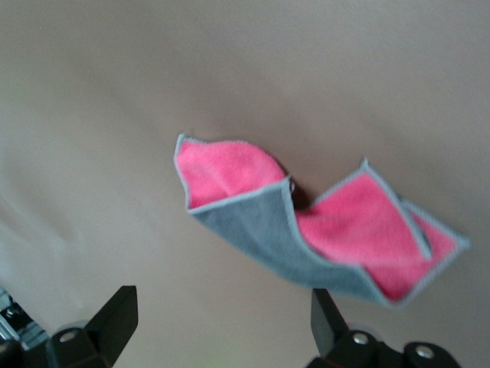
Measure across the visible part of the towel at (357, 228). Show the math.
Actual size ≈ 25.0 cm
Edges: (184, 188), (460, 252)
Size in pixels = √((460 - 184)² + (252 - 188)²) = 283 px
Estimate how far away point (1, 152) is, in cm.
48.1
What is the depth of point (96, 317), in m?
0.12
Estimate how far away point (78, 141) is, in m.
0.38
